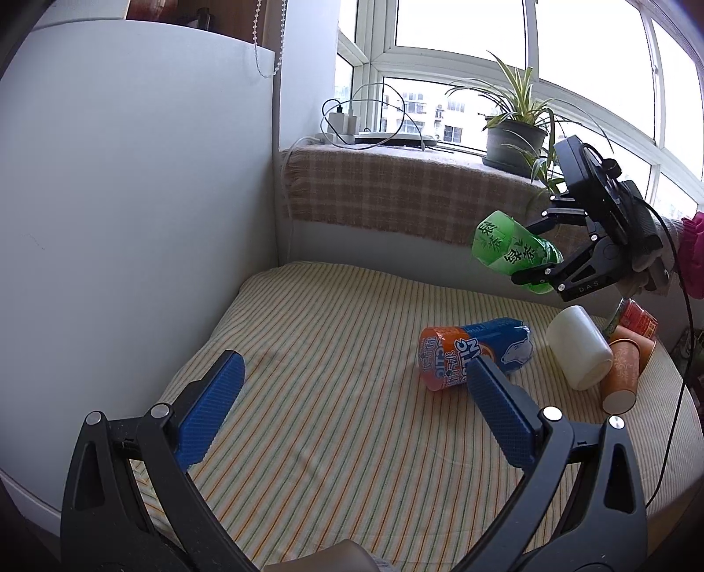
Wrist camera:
Where along the depth axis is the plaid-covered ledge located at <396, 194>, counting from the camera? -> 43.3 cm
In this picture, how far from the camera is the white wall located at <132, 198>? -> 19.4 cm
What distance separates the green cup located at <511, 249> from the camera? -> 24.2 cm
Work out how far point <569, 253> is from the camera's viewpoint. -> 38.5 cm
Depth of the white cup located at <579, 352> from the viewer? -> 23.1 cm
Tell me how far it is between the plaid-covered ledge located at <396, 194> and the striped cushion located at <335, 352>. -> 27.6 cm
quick check: the potted plant located at <515, 137> or the striped cushion located at <335, 352> closer to cam? -> the striped cushion
